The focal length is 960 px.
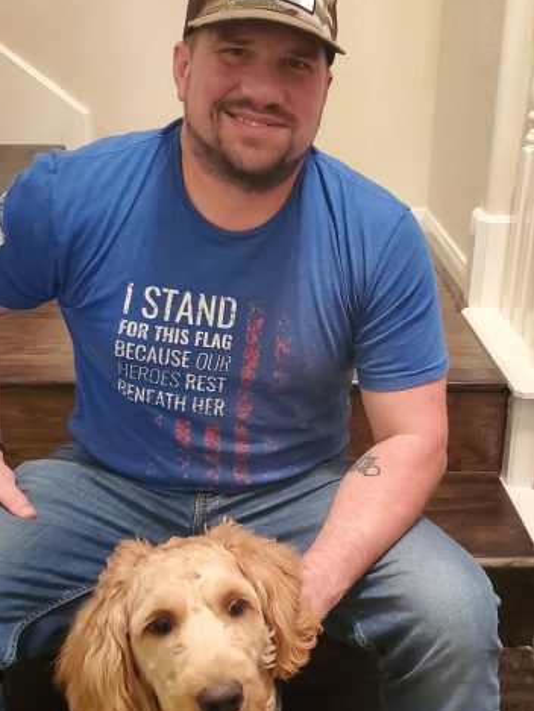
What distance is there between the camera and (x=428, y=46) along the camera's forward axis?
277cm

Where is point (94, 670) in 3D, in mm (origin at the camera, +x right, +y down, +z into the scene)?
(-178, 327, 1000)

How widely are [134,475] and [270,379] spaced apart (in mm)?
256

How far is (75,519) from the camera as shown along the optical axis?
4.51 ft

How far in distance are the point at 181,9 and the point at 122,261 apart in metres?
1.60

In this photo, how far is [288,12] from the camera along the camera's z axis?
48.9 inches

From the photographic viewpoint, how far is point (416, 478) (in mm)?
1327

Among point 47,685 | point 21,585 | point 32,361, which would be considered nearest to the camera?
point 21,585

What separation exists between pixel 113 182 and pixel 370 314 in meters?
0.42

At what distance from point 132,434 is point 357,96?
172 cm

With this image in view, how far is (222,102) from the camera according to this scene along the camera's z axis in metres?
1.31

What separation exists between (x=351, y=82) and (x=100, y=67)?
0.72 meters

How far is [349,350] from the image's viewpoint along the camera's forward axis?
1.41 metres

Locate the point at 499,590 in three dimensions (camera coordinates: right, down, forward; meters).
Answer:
(0.42, 0.42, 1.69)

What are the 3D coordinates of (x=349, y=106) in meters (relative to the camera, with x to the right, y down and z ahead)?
(0.25, -0.74, 2.84)

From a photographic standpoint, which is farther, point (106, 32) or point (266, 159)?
point (106, 32)

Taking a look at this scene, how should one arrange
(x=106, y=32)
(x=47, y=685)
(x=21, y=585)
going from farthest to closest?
(x=106, y=32) → (x=47, y=685) → (x=21, y=585)

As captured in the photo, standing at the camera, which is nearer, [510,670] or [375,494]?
[375,494]

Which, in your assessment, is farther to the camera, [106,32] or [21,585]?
[106,32]

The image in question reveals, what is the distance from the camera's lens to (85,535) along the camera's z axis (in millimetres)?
1371

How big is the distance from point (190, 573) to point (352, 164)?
2089 millimetres

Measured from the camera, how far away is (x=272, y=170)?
51.8 inches

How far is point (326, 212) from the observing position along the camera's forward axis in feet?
4.58
